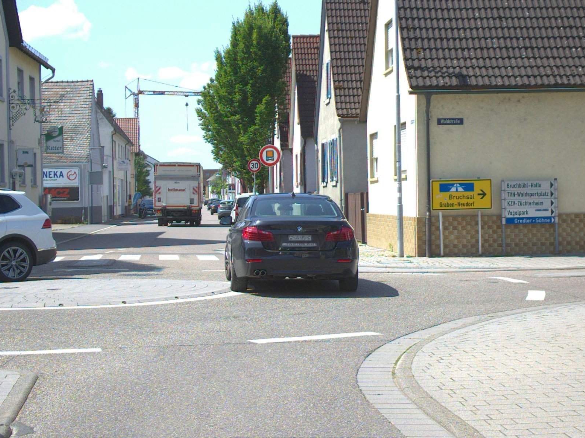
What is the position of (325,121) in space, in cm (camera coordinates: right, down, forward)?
(147, -428, 5536)

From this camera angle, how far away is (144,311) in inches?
621

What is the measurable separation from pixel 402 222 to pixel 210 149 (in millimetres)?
38192

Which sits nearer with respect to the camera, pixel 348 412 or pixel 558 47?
pixel 348 412

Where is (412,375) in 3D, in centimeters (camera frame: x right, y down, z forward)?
(100, 130, 1044)

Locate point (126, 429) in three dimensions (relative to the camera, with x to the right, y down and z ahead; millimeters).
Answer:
(-1067, 1352, 8072)

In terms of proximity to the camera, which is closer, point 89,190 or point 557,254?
point 557,254

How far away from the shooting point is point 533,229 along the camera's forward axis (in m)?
28.5

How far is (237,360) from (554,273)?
12540 mm

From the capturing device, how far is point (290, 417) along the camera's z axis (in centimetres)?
854

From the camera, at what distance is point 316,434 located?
8030 millimetres

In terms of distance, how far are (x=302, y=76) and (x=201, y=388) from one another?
165 feet

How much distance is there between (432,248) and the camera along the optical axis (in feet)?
92.8

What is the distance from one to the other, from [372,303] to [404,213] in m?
14.9

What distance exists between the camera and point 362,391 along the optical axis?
9692 millimetres

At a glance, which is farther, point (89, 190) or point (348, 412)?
point (89, 190)

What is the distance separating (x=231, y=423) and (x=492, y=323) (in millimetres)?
6357

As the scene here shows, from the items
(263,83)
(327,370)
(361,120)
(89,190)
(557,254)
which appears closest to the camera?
(327,370)

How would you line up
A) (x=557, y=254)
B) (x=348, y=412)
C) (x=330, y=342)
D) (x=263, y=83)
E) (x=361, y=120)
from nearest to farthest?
(x=348, y=412), (x=330, y=342), (x=557, y=254), (x=361, y=120), (x=263, y=83)

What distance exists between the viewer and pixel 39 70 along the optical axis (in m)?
56.3

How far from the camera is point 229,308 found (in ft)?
53.2

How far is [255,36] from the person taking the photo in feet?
179

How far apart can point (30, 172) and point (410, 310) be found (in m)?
37.7
